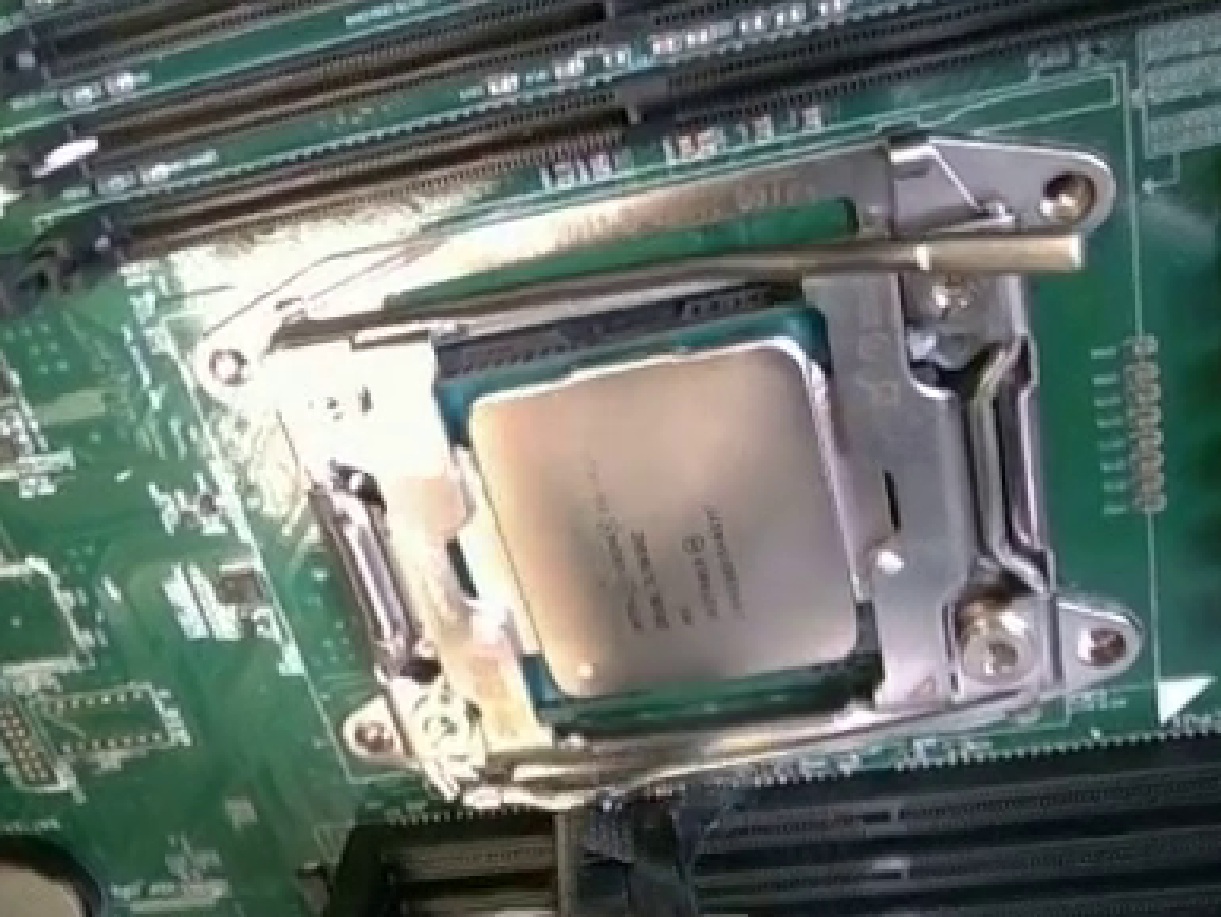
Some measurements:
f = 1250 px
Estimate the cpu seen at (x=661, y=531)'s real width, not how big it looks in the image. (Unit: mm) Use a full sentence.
A gripper closing on the cpu seen at (x=661, y=531) needs an opening of about 38 millimeters.
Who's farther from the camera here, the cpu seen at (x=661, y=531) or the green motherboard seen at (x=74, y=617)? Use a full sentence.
Between the cpu seen at (x=661, y=531) and the green motherboard seen at (x=74, y=617), the more distant from the lens is the green motherboard.
